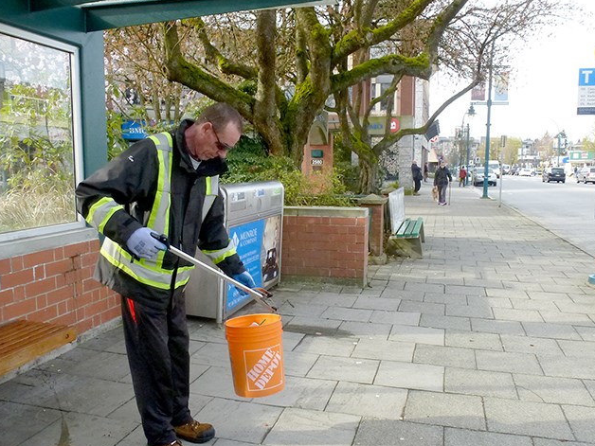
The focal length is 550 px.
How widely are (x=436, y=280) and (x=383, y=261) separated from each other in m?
1.34

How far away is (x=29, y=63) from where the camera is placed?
14.5 ft

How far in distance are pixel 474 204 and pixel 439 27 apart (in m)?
15.6

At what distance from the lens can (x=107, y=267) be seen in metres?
2.81

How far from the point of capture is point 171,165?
109 inches

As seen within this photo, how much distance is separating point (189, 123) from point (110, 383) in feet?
6.75

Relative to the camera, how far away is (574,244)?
11.2 m

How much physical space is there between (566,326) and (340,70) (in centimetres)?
688

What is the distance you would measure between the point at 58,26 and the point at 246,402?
3.29 meters

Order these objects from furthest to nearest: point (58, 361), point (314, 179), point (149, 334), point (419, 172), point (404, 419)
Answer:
point (419, 172)
point (314, 179)
point (58, 361)
point (404, 419)
point (149, 334)

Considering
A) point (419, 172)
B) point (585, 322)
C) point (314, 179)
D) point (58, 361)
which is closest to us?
point (58, 361)

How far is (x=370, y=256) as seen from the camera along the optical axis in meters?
8.80

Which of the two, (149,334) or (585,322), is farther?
(585,322)

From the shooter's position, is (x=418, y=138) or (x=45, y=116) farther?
(x=418, y=138)

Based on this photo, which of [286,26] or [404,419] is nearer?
[404,419]

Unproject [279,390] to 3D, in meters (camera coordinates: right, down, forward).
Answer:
(-0.10, 0.93, 3.05)

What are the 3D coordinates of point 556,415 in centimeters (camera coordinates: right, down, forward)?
(166, 123, 347)

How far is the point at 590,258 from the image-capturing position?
9.50 m

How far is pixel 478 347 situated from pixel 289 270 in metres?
2.99

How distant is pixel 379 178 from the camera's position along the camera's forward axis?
21723 millimetres

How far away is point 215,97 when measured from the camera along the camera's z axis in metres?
8.77

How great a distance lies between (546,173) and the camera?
57.5 m

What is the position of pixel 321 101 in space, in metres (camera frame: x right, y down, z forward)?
(0.39, -1.96, 9.00)
